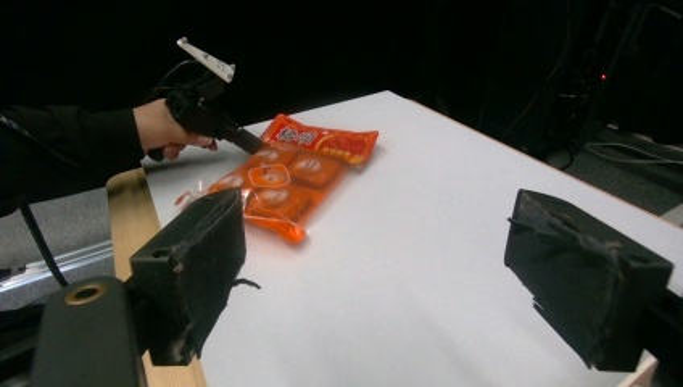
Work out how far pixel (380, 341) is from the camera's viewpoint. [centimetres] 28.9 centimetres
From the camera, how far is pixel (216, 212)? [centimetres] 8.2 centimetres
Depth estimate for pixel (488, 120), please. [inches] 62.7 inches
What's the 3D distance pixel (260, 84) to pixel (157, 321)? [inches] 48.9 inches
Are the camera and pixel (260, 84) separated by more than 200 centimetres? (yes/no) no
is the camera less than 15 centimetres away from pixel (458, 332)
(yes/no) no
